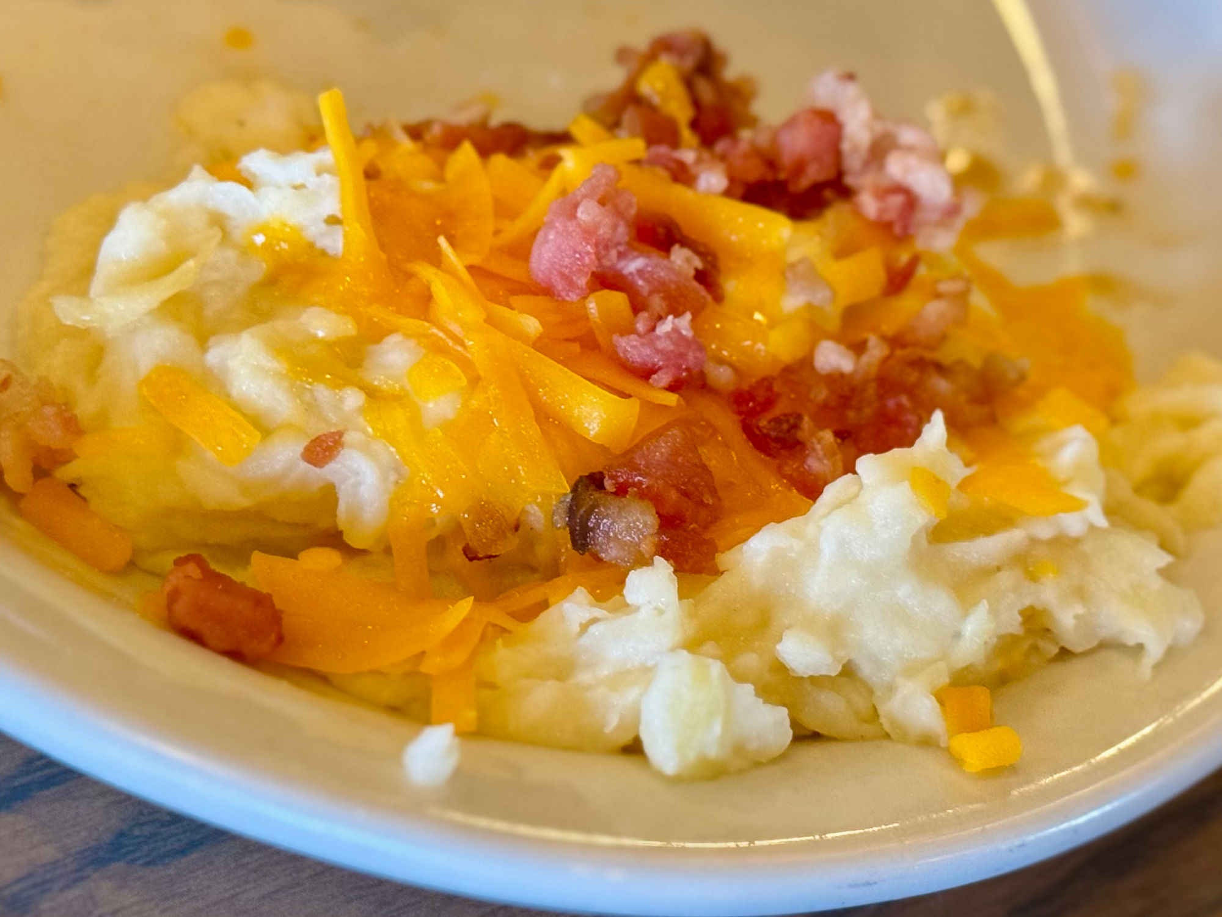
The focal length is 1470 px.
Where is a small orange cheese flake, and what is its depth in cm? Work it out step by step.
Location: (348, 617)
Edges: (255, 578), (443, 637)
Size in pixels = sqrt((443 - 255)^2 + (637 - 578)^2) = 197 px
Actual size: about 1.6 cm
Distance from the camera = focal length * actual size / size in pixels = 1470 * 1.6 / 197 = 11.9 cm
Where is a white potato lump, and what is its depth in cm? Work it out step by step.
Location: (832, 625)
Edges: (480, 708), (1155, 546)
Size in pixels = sqrt((1155 - 480)^2 + (708 - 546)^2) = 694 px
Actual size: about 6.1 cm
Distance from the camera = focal length * actual size / size in pixels = 1470 * 6.1 / 694 = 12.9 cm
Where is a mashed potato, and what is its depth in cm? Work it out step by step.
Location: (667, 631)
Edges: (25, 323), (1189, 631)
Size in pixels = sqrt((1189 - 25)^2 + (631 - 323)^2) = 1204 px
Actual size: about 10.7 cm
Distance from the camera = focal length * actual size / size in pixels = 1470 * 10.7 / 1204 = 13.1 cm
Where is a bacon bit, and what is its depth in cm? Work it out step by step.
Location: (867, 400)
Edges: (748, 439), (1019, 365)
Size in pixels = sqrt((1019 - 748)^2 + (439 - 365)^2) = 281 px
Actual size: about 2.8 cm
Distance from the camera = focal length * actual size / size in pixels = 1470 * 2.8 / 281 = 14.6 cm
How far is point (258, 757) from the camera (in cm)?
10.2
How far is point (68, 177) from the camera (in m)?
0.144
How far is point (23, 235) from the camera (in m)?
0.136
